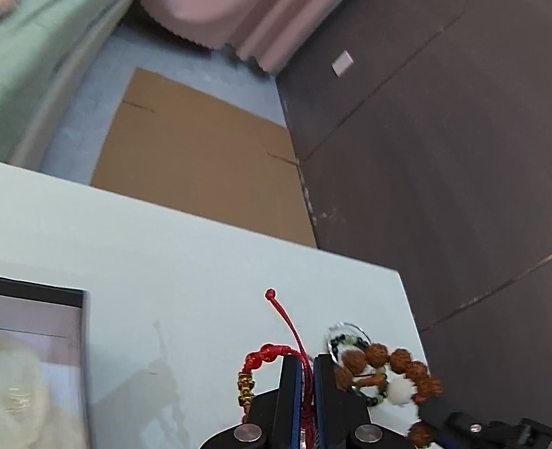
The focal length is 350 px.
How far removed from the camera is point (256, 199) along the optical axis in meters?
1.022

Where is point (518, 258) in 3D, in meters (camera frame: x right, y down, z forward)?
(0.459, 0.050, 0.542)

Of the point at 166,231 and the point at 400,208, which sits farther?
the point at 400,208

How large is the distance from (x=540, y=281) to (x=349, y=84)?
2.948 ft

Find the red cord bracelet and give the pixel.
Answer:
(264,356)

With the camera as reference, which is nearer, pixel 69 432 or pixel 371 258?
pixel 69 432

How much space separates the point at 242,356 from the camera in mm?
216

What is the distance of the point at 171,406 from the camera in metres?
0.169

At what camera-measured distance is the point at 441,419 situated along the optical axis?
157 mm

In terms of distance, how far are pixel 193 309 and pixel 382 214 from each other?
0.734 m

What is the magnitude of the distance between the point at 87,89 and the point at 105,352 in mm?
987

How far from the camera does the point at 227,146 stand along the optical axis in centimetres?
109.3

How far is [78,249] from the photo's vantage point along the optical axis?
0.191 metres

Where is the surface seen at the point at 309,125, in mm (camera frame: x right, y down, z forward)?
(119, -375, 1274)

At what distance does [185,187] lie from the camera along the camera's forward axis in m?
0.892

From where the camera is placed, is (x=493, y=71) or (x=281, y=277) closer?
(x=281, y=277)

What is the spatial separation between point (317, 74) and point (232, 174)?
61.8 centimetres

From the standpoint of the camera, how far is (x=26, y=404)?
117mm
